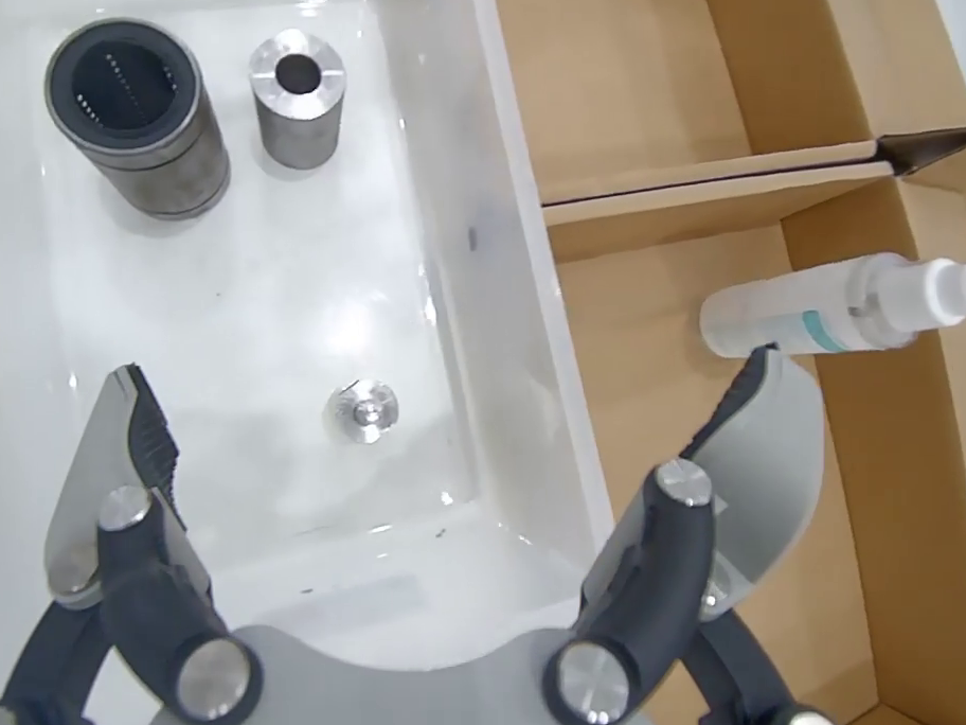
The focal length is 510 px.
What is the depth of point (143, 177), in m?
0.187
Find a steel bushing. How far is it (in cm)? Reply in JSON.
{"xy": [296, 103], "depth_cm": 20.1}
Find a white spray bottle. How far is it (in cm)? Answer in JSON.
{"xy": [858, 308], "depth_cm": 19.5}
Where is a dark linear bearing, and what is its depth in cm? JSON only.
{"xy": [137, 111], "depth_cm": 20.6}
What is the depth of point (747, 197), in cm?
22.7
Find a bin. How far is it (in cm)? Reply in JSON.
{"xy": [505, 218], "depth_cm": 17.9}
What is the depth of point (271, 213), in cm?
24.6
